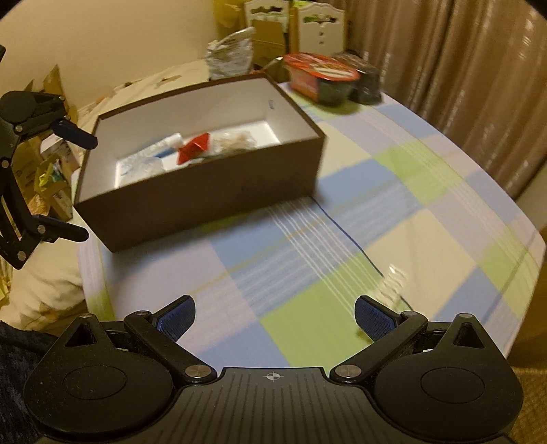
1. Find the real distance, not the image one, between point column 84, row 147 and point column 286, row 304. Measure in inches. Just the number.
11.7
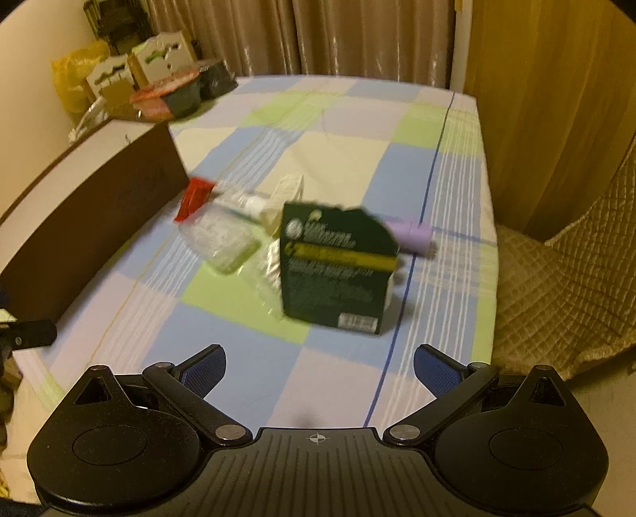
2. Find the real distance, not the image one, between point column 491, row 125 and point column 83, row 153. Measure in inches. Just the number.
36.0
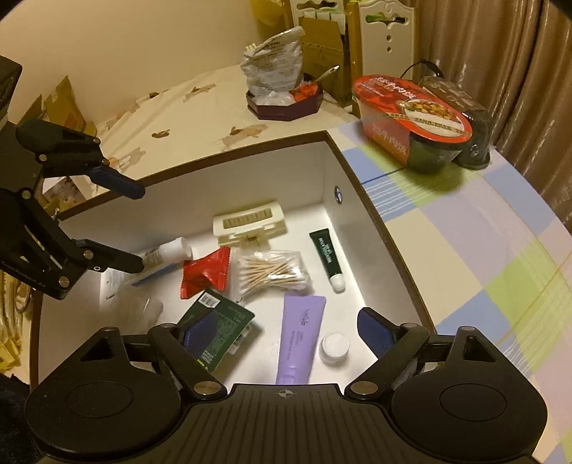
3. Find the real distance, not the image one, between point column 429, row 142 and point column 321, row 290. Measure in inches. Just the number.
9.1
